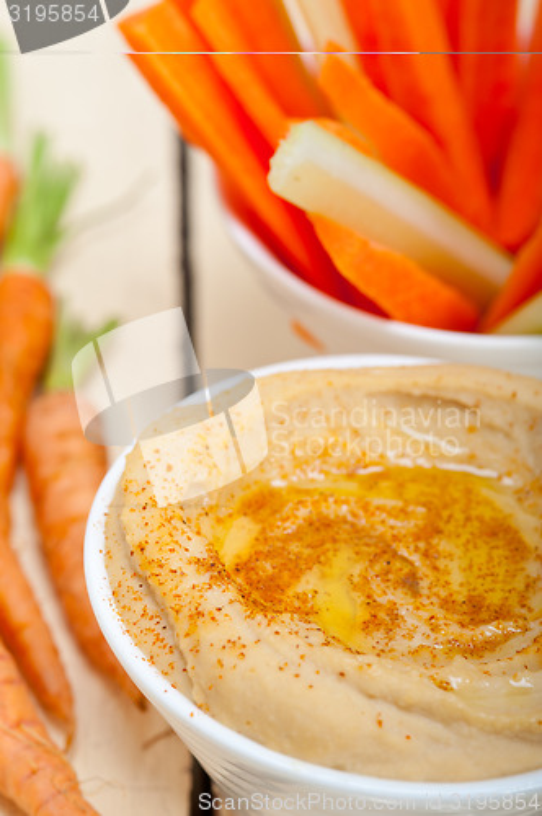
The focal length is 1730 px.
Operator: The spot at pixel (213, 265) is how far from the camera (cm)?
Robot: Looks like 45.6 cm.
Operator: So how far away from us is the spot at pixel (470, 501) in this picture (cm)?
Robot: About 34.6 cm from the camera.
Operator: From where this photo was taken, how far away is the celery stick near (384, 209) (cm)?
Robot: About 36.4 cm from the camera.
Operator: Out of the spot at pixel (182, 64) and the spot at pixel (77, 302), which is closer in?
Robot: The nearer one is the spot at pixel (182, 64).
